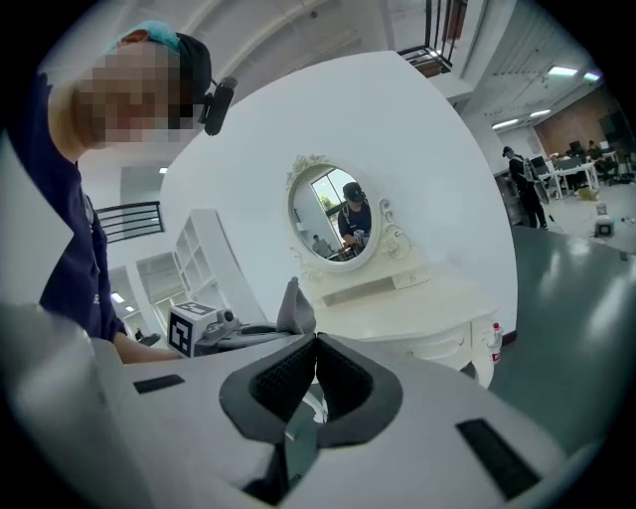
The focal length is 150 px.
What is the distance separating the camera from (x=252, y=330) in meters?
0.22

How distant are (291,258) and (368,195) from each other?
60.2cm

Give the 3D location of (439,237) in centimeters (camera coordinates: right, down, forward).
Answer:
(58.3, -8.9, 60.5)

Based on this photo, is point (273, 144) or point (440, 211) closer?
point (440, 211)

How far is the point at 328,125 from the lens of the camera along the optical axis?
26.82 inches

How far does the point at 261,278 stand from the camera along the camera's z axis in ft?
3.80

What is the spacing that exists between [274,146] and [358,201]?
665 millimetres

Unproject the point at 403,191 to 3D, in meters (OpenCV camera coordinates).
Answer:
(0.407, -0.307, 0.628)

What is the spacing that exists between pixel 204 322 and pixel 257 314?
121.9cm

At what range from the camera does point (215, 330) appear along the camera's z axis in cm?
17.3

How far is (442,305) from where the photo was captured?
381 millimetres

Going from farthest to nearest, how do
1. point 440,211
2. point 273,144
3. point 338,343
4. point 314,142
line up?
point 273,144 > point 314,142 > point 440,211 > point 338,343

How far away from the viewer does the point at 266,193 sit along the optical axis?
942 mm

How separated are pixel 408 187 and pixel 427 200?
10.9 cm

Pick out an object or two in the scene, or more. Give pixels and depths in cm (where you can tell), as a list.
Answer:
- oval mirror (338,215)
- cloth (295,306): 19.1 cm

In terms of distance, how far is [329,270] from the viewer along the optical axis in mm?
870

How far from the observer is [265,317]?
1.26m

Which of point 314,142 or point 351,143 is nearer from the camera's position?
point 351,143
